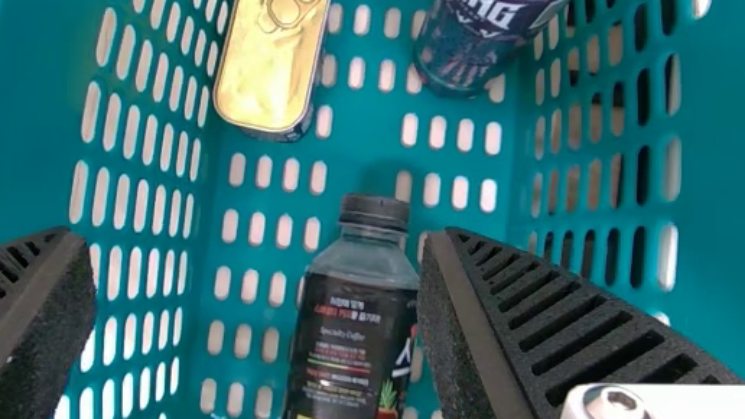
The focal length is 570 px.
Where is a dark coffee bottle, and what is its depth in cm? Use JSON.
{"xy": [351, 360], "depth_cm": 28.9}
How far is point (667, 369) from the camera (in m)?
0.076
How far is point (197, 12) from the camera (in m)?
0.330
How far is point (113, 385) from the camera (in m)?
0.276
